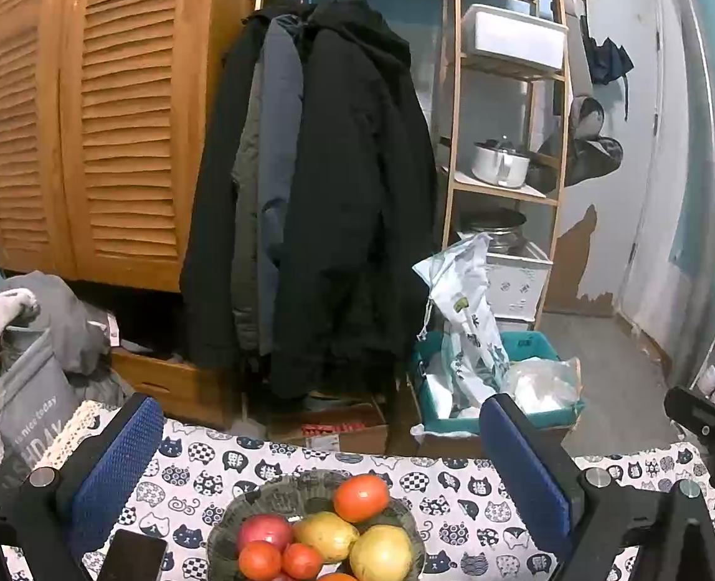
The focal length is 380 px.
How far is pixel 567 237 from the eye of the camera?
166.4 cm

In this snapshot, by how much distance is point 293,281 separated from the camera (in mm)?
626

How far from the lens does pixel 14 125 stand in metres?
0.595

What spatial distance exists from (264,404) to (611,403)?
1.275 meters

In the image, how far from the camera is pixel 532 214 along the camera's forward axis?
45.51 inches

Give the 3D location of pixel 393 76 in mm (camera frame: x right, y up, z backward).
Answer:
(83, 439, -702)

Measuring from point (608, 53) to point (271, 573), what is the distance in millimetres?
1900

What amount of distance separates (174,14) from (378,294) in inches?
27.16

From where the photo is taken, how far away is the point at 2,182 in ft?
2.174

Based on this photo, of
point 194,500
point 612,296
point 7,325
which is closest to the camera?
point 194,500

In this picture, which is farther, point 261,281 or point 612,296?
point 612,296

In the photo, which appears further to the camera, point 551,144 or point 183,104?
point 551,144

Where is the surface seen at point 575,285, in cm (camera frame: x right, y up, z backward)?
(114.4, 2.2, -177.2)

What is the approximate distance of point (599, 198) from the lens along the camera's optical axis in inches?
61.85

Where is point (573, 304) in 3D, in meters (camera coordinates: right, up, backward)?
(1.158, -0.076, -1.813)

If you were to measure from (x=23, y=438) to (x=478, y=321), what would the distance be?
887mm

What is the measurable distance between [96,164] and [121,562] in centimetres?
75.8

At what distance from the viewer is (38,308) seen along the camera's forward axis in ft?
1.970

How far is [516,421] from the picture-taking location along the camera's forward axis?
9.2 cm

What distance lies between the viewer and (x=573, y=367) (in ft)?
2.151

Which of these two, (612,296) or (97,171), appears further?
(612,296)

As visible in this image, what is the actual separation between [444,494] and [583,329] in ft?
5.329

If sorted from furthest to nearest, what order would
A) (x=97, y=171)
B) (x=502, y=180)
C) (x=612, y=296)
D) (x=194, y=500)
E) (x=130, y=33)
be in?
(x=612, y=296), (x=502, y=180), (x=97, y=171), (x=130, y=33), (x=194, y=500)
